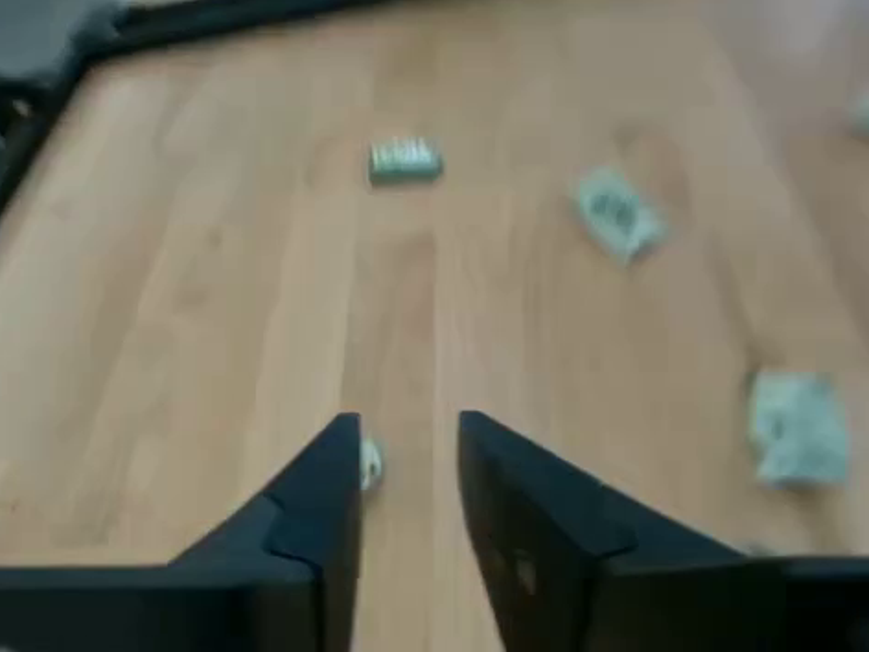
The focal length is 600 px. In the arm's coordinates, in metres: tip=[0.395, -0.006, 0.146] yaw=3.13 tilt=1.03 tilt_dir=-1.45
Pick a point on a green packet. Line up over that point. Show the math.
Green packet: at (625, 221)
Spot straight below the gripper: (465, 622)
Offset right in the picture ≈ 0.109 m
Offset up in the picture ≈ 0.192 m
Picture right, in the arm's axes = (cos(yaw), sin(yaw)) = (cos(3.13), sin(3.13)) = (-1.000, 0.012)
Picture up, in the arm's axes = (-sin(yaw), cos(yaw)) = (-0.012, -1.000)
Move = offset right × picture right + offset up × picture up = 0.109 × (-1.000, 0.012) + 0.192 × (-0.012, -1.000) = (-0.111, -0.191) m
Goal = tip + move = (0.395, -0.006) + (-0.111, -0.191) = (0.284, -0.197) m
Distance to move = √((-0.111)² + (-0.191)²) = 0.221 m
Lined up before the move (within 0.02 m)? 0.221 ≥ 0.02, so no
